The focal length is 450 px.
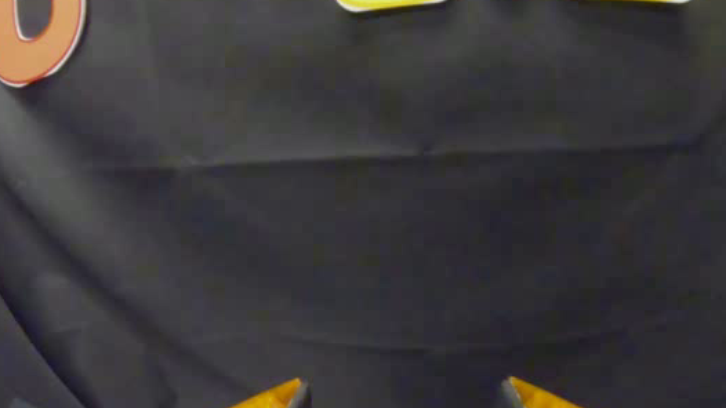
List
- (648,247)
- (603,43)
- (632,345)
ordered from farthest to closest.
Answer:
1. (632,345)
2. (648,247)
3. (603,43)

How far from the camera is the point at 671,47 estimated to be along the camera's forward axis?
344 millimetres

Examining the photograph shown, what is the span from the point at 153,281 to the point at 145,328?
5.93 inches

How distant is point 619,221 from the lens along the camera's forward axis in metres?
0.44

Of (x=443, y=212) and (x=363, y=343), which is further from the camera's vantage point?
(x=363, y=343)

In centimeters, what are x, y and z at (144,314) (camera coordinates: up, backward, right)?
(-21.8, -69.4, -39.2)

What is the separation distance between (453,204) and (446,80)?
155 mm

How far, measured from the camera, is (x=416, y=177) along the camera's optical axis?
47.5 cm

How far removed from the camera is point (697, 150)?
38.5cm

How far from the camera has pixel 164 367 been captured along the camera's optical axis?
2.506ft

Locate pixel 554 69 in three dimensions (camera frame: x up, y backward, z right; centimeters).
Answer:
(15.4, -38.9, 18.3)

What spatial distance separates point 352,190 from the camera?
49.8cm

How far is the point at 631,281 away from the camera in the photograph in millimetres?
473

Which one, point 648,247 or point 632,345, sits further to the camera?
point 632,345

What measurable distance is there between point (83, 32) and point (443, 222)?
571 millimetres

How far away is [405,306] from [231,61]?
0.40 meters

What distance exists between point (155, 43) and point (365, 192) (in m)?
0.34

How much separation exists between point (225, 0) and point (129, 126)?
0.23m

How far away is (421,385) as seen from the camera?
0.62 meters

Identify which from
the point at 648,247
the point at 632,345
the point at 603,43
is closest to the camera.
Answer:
the point at 603,43

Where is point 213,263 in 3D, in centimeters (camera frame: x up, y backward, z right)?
(-9.5, -59.9, -21.3)

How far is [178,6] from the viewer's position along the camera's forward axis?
44.1 cm
